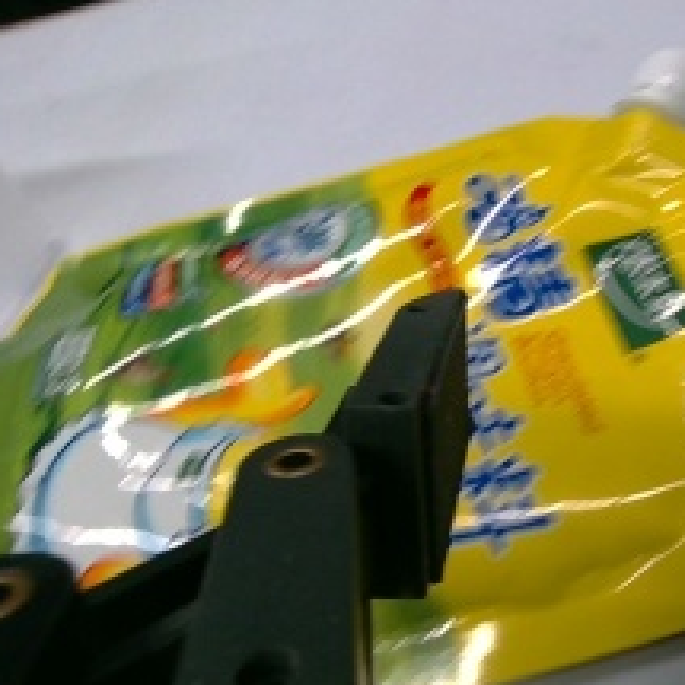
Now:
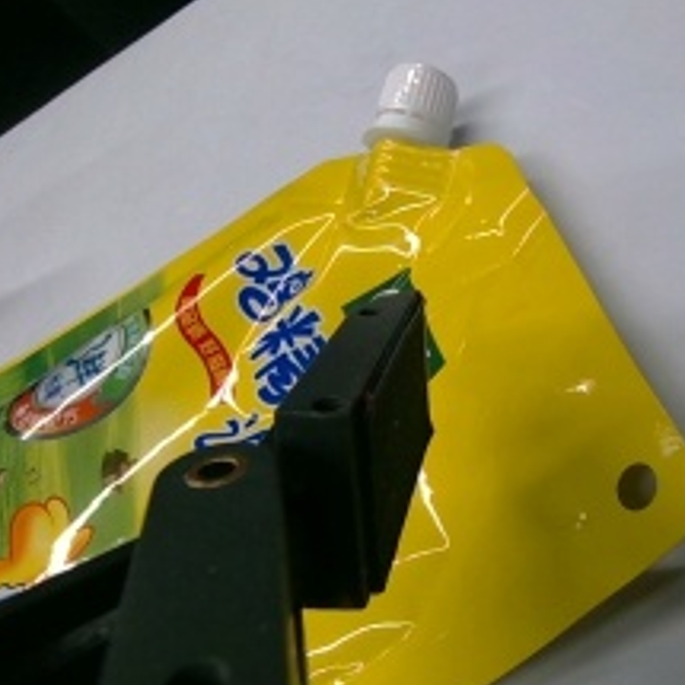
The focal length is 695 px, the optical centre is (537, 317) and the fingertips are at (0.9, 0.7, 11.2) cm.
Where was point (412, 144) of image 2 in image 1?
[667, 122]
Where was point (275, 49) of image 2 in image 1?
[452, 7]
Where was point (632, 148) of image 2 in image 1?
out of view
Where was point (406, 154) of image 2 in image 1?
[659, 129]
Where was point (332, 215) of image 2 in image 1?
[571, 164]
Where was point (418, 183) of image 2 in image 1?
[670, 157]
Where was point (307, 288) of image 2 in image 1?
[544, 222]
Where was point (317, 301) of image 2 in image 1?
[556, 235]
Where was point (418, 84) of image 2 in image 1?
[682, 70]
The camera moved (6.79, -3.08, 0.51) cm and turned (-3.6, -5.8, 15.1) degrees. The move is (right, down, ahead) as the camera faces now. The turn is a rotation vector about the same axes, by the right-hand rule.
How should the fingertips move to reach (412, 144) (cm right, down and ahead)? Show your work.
Same point in image 1: (667, 122)
Lens distortion: small
Without the rotation = (667, 122) rotated by (3.6, 5.8, -15.1) degrees = (680, 32)
Disparity in x = 680 - 412 = 268 px
Pixels from centre = 680 - 537 = 143 px
Depth = (focal length × move right - pixels from centre × move ahead) / disparity = (695 × 6.79 - 143 × 0.51) / 268 = (4719.05 - 72.93) / 268 = 4646.12 / 268 = 17.3 cm
Right of the camera = (x - centre x) × depth / focal length = (412 - 537) × 17.3 / 695 = -3.1 cm
Down from the camera = (y - centre y) × depth / focal length = (144 - 317) × 17.3 / 695 = -4.3 cm
Offset = (right, down, depth) - fingertips = (-3.1, -4.3, 17.3) - (0.9, 0.7, 11.2) = (-4.0, -5.0, 6.1) cm
Would the fingertips close on that exact spot? no
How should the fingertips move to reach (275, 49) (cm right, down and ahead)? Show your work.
Same point in image 1: (452, 7)
Lens distortion: small
Without the rotation = (452, 7) rotated by (3.6, 5.8, -15.1) degrees = (436, -17)
Disparity in x = 436 - 275 = 161 px
Pixels from centre = 436 - 537 = -101 px
Depth = (focal length × move right - pixels from centre × move ahead) / disparity = (695 × 6.79 - (-101) × 0.51) / 161 = (4719.05 - (-51.51)) / 161 = 4770.56 / 161 = 29.6 cm
Right of the camera = (x - centre x) × depth / focal length = (275 - 537) × 29.6 / 695 = -11.2 cm
Down from the camera = (y - centre y) × depth / focal length = (49 - 317) × 29.6 / 695 = -11.4 cm
Offset = (right, down, depth) - fingertips = (-11.2, -11.4, 29.6) - (0.9, 0.7, 11.2) = (-12.1, -12.1, 18.4) cm
Would the fingertips close on that exact spot? no
